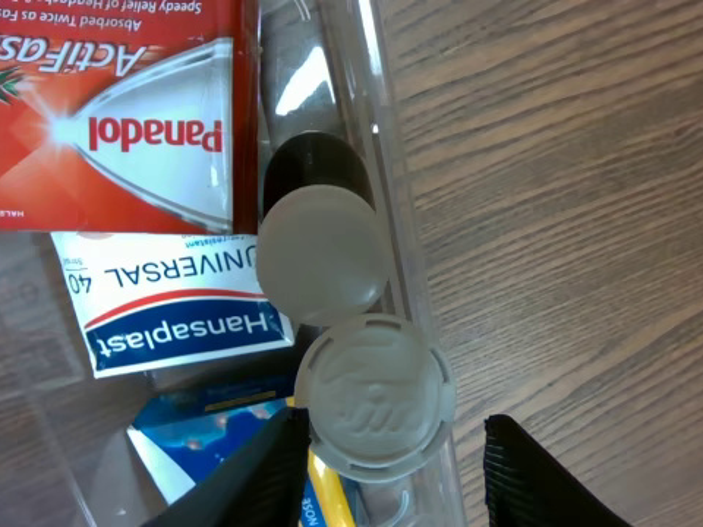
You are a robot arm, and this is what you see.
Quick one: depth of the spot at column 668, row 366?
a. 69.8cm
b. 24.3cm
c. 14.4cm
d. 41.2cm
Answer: b.
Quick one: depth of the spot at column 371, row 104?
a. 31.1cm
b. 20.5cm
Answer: b.
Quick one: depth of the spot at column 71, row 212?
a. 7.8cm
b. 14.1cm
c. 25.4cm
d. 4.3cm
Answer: b.
